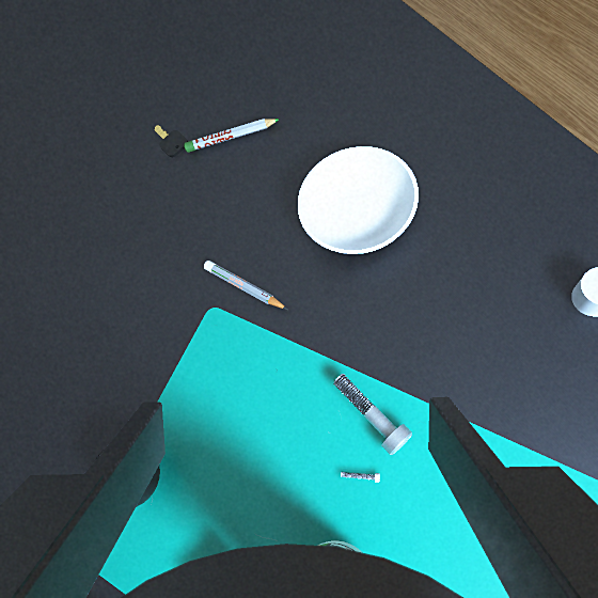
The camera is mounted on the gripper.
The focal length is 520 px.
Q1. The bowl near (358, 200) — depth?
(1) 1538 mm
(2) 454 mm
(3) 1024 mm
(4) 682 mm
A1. 2

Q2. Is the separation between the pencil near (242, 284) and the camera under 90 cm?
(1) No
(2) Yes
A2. 2

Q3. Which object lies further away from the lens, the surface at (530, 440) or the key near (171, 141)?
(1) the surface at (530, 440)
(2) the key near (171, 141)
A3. 2

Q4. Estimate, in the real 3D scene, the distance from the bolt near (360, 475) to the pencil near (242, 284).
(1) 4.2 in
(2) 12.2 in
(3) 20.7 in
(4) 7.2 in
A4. 4

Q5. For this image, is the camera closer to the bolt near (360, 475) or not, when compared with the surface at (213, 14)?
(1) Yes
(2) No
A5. 1

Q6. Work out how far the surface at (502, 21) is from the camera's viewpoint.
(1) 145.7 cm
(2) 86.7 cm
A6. 1

